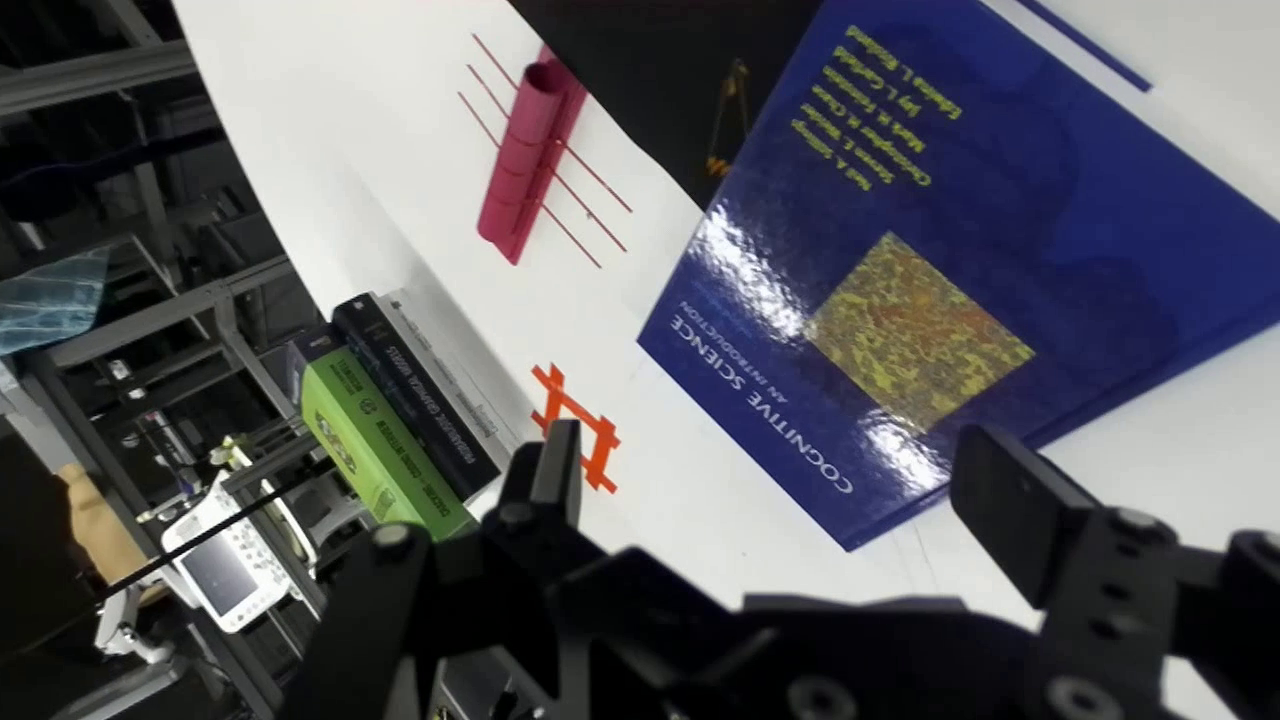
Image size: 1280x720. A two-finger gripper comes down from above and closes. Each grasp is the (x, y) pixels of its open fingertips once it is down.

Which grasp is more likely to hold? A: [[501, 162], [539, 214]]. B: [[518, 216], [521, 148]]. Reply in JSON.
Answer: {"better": "A", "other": "too_narrow"}

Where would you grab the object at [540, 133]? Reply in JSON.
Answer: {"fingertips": [[491, 156], [548, 218]]}

